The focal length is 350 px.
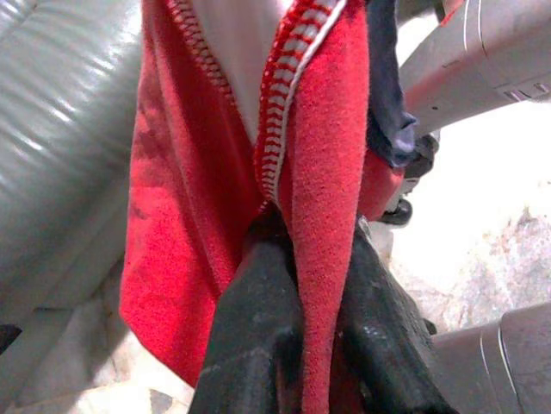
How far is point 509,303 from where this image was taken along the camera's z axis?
0.682 meters

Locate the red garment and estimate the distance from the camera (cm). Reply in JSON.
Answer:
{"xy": [319, 173], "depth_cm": 5.5}

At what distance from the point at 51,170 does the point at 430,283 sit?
66.3 centimetres

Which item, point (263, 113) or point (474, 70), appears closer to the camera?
point (263, 113)

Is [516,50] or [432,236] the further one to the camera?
[432,236]

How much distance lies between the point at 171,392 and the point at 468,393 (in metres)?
0.612

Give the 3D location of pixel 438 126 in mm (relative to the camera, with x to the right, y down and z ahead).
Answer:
(161, -79, 347)

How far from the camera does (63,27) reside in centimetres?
41.5

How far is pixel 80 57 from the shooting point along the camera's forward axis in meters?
0.401

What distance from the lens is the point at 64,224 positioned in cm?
41.9

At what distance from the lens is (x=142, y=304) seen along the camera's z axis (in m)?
0.116

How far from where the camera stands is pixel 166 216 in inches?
4.65

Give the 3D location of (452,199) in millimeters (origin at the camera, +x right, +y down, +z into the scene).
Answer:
(379, -11, 751)

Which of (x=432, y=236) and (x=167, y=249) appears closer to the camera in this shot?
(x=167, y=249)

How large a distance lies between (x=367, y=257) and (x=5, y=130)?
0.445 m

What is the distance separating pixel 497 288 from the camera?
0.692 m

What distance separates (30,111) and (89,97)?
62mm

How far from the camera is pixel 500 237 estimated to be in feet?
2.378
